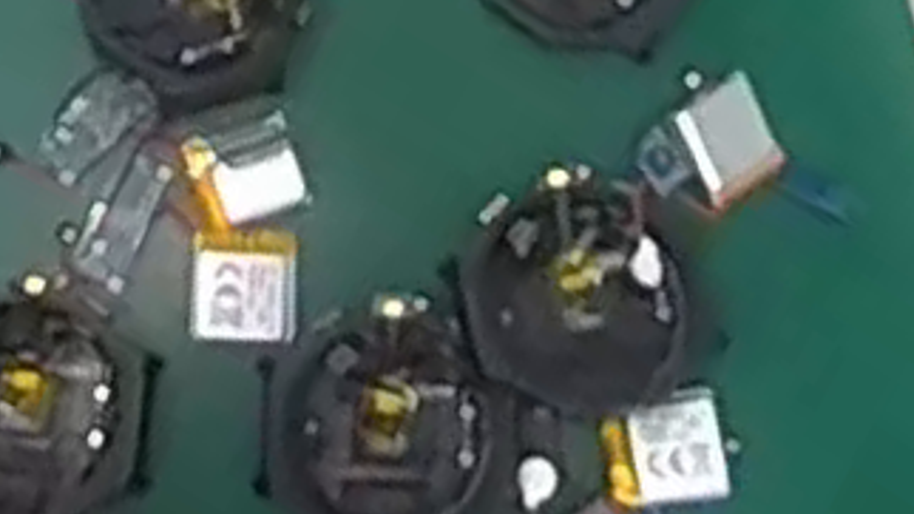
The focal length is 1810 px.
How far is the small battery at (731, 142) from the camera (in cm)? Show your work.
Endpoints: (700, 89), (753, 195)
Real span ≈ 2.5 cm
Span in pixels = √((753 − 700)² + (195 − 89)²) = 119 px
Distance from the camera = focal length × real span ÷ span in pixels = 1810 × 2.5 ÷ 119 = 38.0 cm
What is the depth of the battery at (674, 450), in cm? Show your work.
Endpoints: (604, 450), (731, 450)
Real span ≈ 2.6 cm
Span in pixels = 731 − 604 = 127 px
Distance from the camera = focal length × real span ÷ span in pixels = 1810 × 2.6 ÷ 127 = 37.1 cm
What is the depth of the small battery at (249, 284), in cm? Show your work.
Endpoints: (260, 233), (260, 349)
Real span ≈ 2.4 cm
Span in pixels = 349 − 233 = 116 px
Distance from the camera = focal length × real span ÷ span in pixels = 1810 × 2.4 ÷ 116 = 37.4 cm
